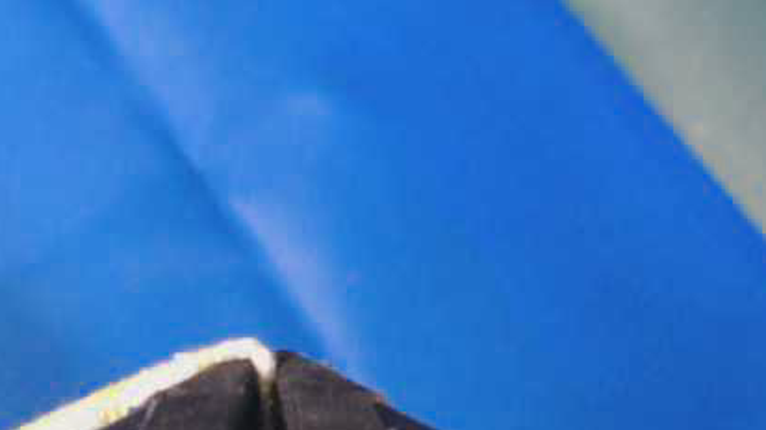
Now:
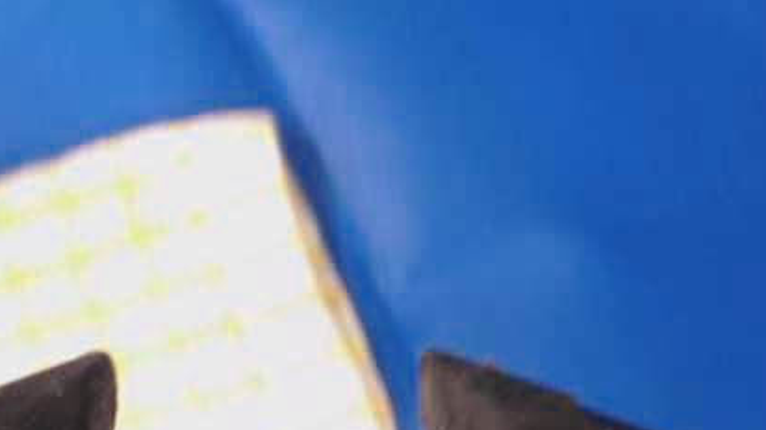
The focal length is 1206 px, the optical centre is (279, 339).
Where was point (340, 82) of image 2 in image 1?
[140, 5]
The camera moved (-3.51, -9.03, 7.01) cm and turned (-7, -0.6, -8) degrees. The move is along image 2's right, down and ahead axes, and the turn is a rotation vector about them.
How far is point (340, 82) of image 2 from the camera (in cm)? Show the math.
Match in image 1: (140, 5)
Lens distortion: small
Without the rotation = (140, 5) rotated by (7, 0.6, 8) degrees = (207, -175)
Parallax in y = -175 - 82 = -257 px
Pixels from centre = -175 - 339 = -514 px
Depth = (focal length · move down - pixels from centre · move ahead) / parallax = (1206 · (-9.03) - (-514) · 7.01) / (-257) = (-10890.18 - (-3603.14)) / (-257) = -7287.04 / (-257) = 28.4 cm
